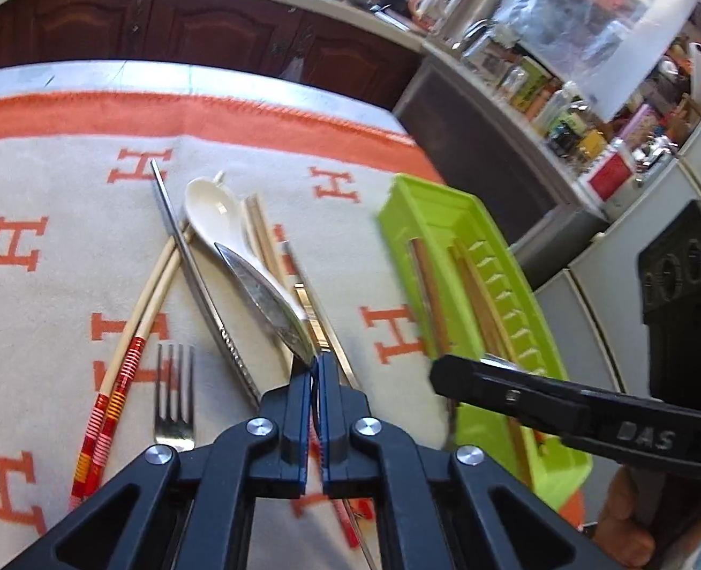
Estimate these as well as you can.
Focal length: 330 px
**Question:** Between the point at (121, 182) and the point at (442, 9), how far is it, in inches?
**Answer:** 43.4 inches

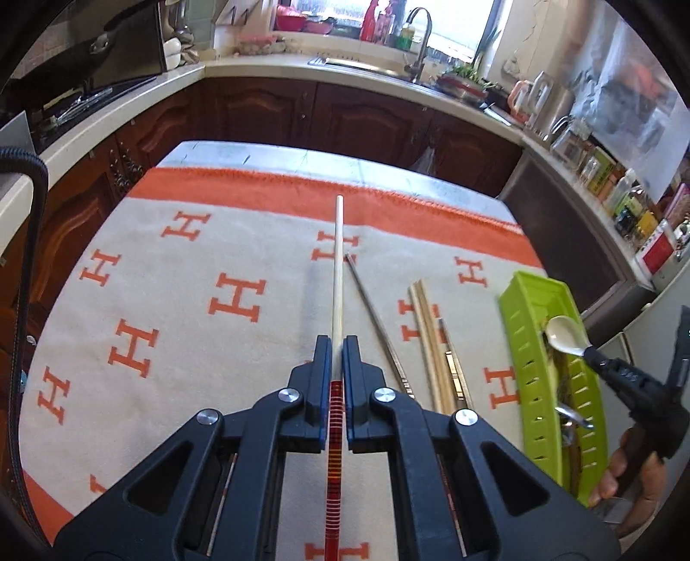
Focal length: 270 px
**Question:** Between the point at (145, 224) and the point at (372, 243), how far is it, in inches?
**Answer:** 10.9 inches

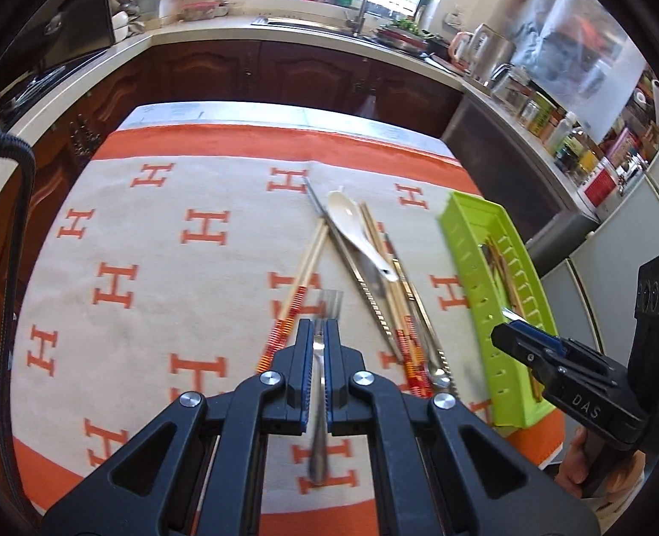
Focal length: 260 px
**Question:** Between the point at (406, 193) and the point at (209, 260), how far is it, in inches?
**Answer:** 10.9 inches

